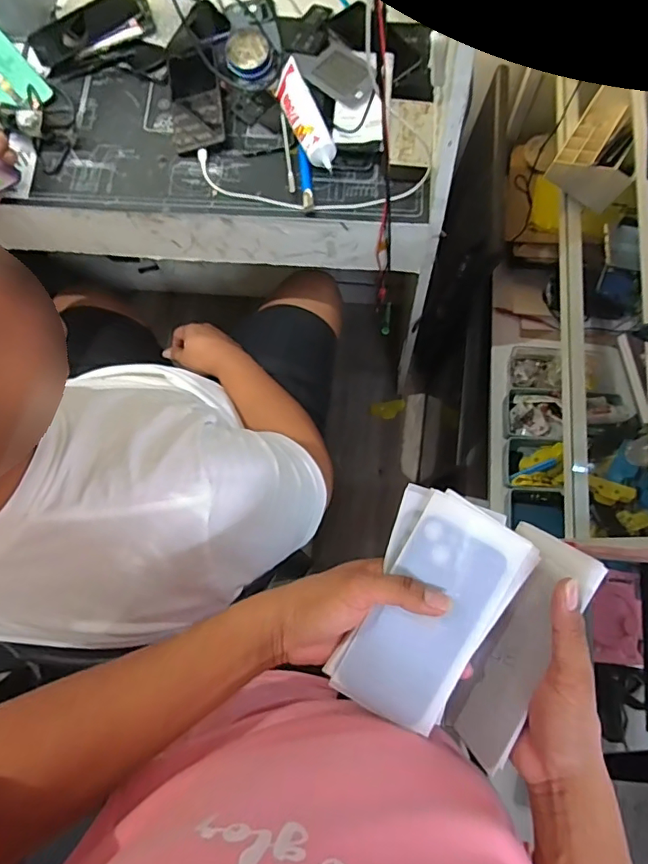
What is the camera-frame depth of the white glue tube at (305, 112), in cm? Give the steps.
Edges: (281, 69), (331, 170)
Real size across the line of sight ≈ 15.0 cm
Size in the image = √((331 - 281)² + (170 - 69)²) = 113 px
Focal length ≈ 510 px
Depth = focal length · real size / size in the image = 510 · 15.0 / 113 = 67.7 cm
